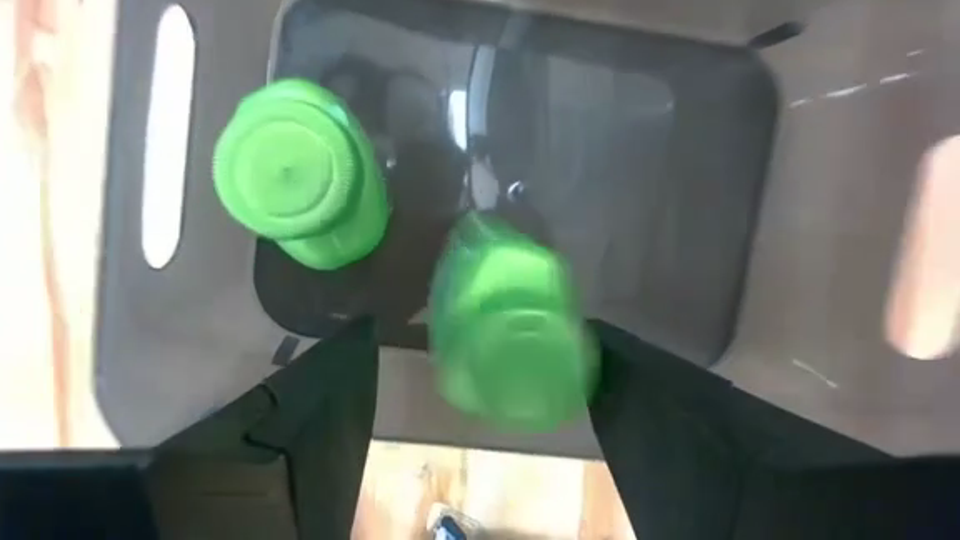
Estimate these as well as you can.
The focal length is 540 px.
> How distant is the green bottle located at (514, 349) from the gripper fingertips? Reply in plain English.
That's about 0.020 metres.
